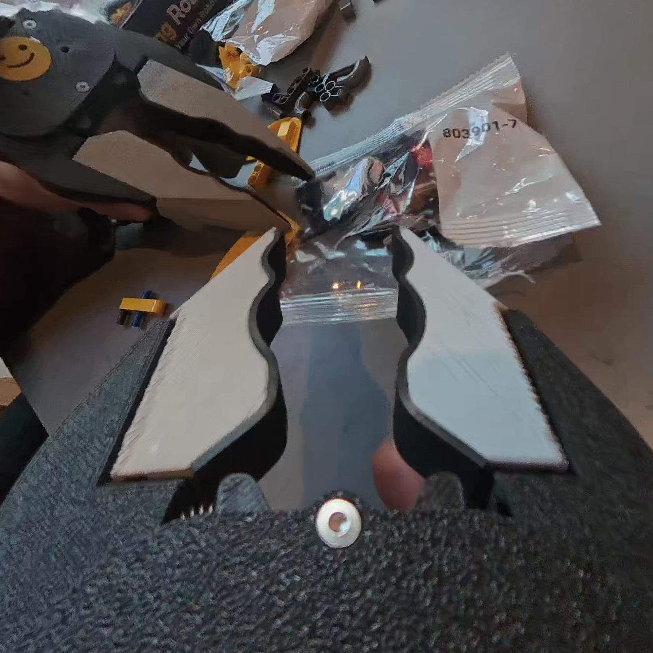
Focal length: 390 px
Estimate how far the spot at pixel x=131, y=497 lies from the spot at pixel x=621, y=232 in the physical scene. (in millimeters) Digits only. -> 164
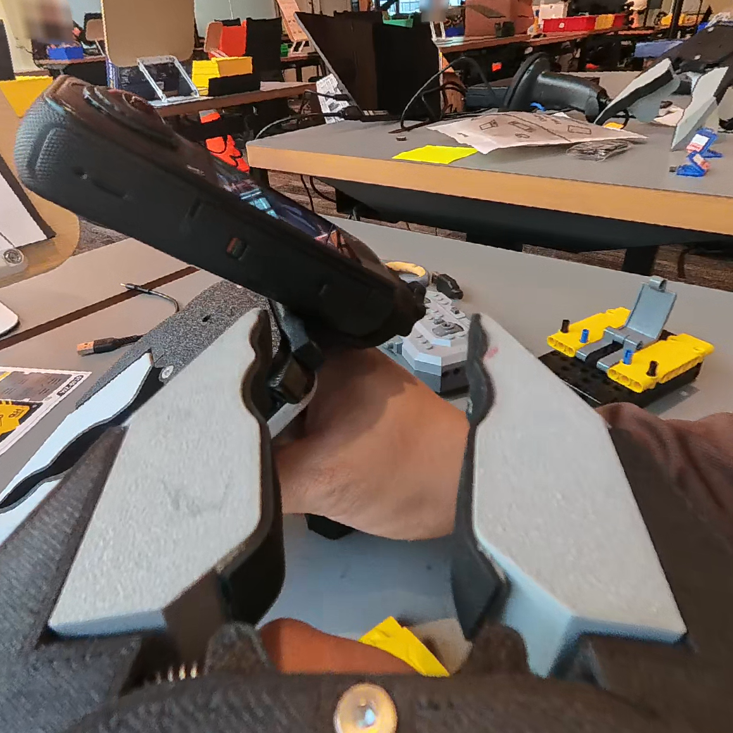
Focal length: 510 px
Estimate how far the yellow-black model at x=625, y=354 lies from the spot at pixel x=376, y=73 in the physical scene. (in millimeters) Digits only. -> 751
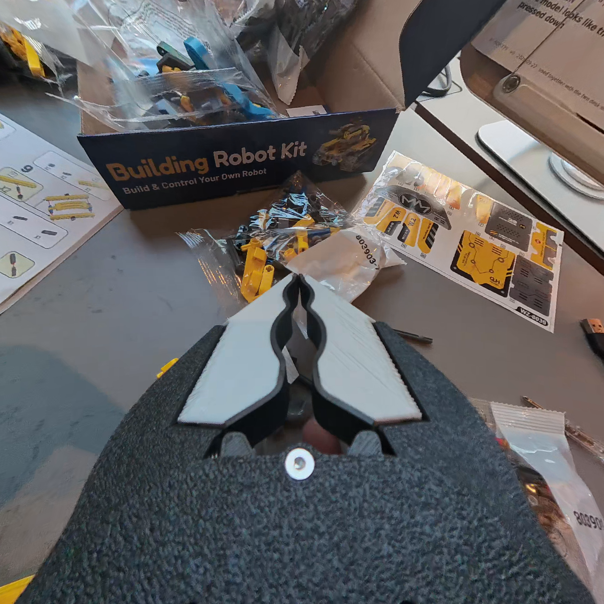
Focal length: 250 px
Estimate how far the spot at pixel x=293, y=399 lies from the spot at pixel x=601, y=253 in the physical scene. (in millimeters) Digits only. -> 335
